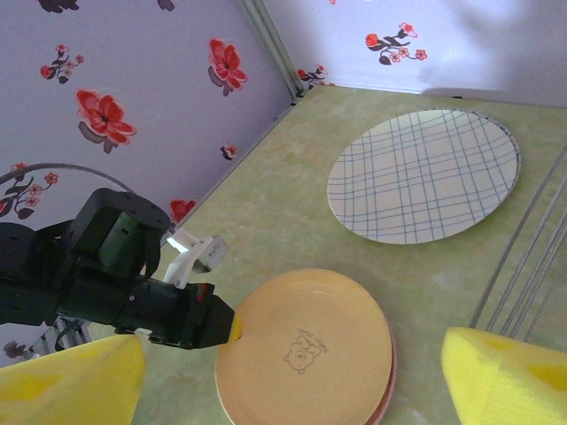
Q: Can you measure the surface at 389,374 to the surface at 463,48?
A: Estimated: 46.2 cm.
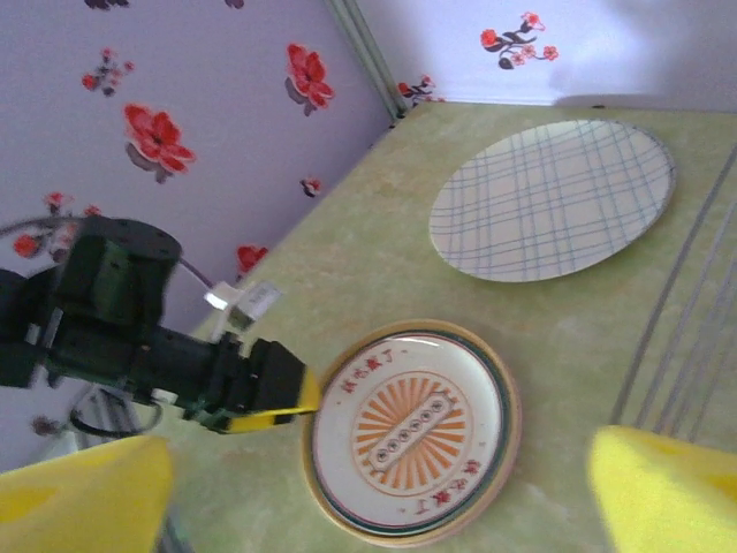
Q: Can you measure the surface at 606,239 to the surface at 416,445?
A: Estimated: 26.3 cm.
